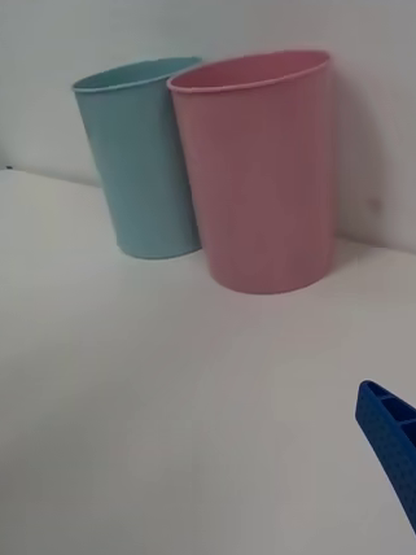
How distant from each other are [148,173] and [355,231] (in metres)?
0.256

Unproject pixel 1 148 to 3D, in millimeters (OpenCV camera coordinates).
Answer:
(-473, -297, 1124)

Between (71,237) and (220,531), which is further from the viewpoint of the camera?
(71,237)

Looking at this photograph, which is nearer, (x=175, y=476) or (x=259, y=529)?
(x=259, y=529)

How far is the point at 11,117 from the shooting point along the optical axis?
3.387 feet

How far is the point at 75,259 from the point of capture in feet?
2.252

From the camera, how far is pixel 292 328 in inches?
19.62

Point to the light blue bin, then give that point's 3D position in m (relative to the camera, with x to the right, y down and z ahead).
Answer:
[143, 156], at (-0.075, -0.140, 0.577)

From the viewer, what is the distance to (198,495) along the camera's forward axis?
35.4 centimetres

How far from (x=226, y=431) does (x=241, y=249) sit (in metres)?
0.199

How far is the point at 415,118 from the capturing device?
515 millimetres

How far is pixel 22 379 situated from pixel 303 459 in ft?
0.897

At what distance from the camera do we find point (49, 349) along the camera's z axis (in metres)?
0.520

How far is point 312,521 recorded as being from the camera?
330 millimetres

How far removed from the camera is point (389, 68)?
0.507 metres

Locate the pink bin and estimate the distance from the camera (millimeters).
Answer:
(259, 167), 478 millimeters

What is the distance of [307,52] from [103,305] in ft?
1.149

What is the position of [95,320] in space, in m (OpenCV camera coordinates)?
(-0.124, 0.047, 0.555)

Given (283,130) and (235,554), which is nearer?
(235,554)
